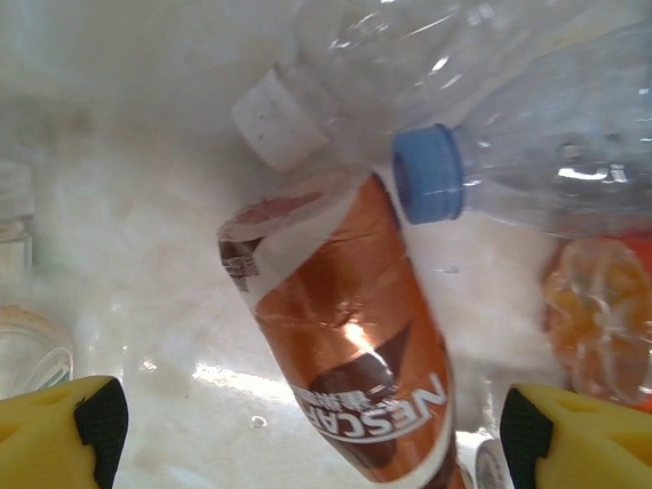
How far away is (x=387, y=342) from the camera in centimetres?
12.9

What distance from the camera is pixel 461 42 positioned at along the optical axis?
0.581 feet

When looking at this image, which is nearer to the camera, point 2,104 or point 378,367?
point 378,367

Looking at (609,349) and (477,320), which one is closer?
(609,349)

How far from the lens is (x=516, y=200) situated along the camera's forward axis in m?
0.188

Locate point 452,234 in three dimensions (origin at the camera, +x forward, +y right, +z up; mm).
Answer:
(187, 52, 4)

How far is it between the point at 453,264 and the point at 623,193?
7.8 centimetres

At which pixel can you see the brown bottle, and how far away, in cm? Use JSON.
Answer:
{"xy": [347, 360], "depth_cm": 12.8}

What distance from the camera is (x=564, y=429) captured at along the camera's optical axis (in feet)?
0.242

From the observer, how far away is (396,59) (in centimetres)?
17.6

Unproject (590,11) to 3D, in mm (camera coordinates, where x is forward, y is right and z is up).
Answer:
(179, 105, 93)

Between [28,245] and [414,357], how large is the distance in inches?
5.90

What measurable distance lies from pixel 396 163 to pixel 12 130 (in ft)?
0.484

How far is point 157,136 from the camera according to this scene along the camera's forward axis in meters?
0.173

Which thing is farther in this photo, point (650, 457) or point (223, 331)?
point (223, 331)

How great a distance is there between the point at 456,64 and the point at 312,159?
0.068 meters

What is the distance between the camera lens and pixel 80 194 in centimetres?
17.4

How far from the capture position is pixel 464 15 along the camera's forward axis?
0.577ft
